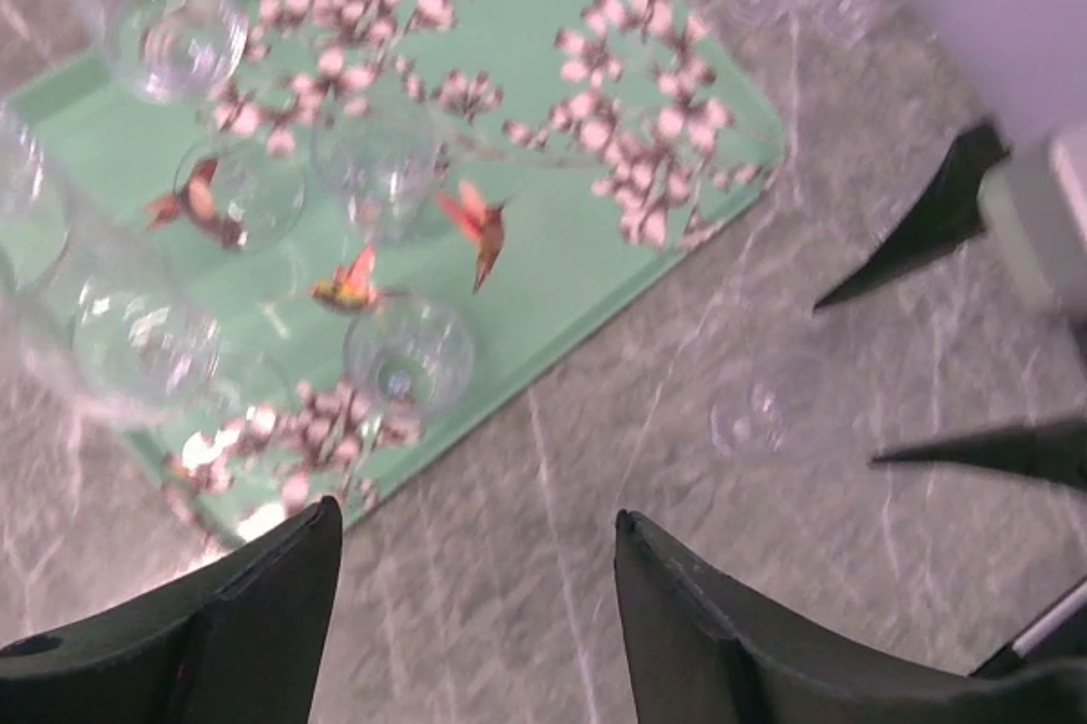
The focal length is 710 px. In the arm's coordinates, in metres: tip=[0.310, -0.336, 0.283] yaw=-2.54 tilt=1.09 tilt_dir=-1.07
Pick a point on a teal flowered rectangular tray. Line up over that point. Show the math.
Teal flowered rectangular tray: pixel (606, 116)
Spot straight below the gripper: (410, 561)
Offset right in the picture: about 0.115 m
Offset up in the picture: about 0.290 m
Picture right, in the arm's axes = (cos(yaw), sin(yaw)) = (cos(-2.54), sin(-2.54)) = (-0.824, -0.566)
Picture up, in the arm's axes = (-sin(yaw), cos(yaw)) = (0.566, -0.824)
Move = offset right * picture right + offset up * picture up = 0.115 * (-0.824, -0.566) + 0.290 * (0.566, -0.824) = (0.069, -0.304) m
Goal = tip + move = (0.310, -0.336) + (0.069, -0.304) = (0.379, -0.640) m
Distance to move = sqrt(0.069^2 + (-0.304)^2) = 0.312 m
Lined up before moving (within 0.02 m)? 0.312 >= 0.02, so no
